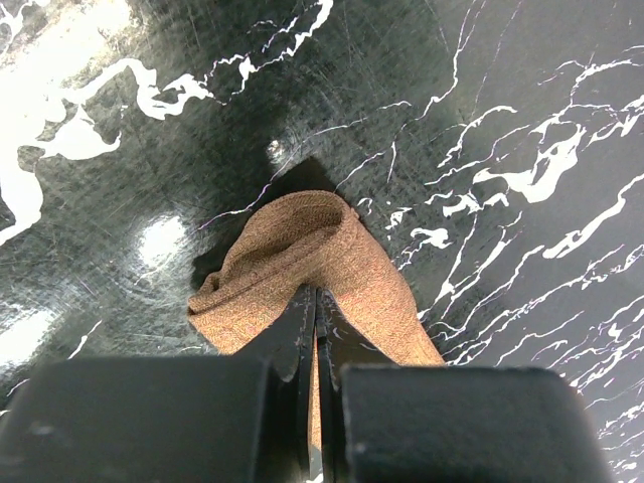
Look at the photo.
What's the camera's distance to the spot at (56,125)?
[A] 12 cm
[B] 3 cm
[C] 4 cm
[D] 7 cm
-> [A]
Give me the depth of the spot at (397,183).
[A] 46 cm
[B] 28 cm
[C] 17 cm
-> [C]
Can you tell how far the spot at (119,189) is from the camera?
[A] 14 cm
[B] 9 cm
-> [A]
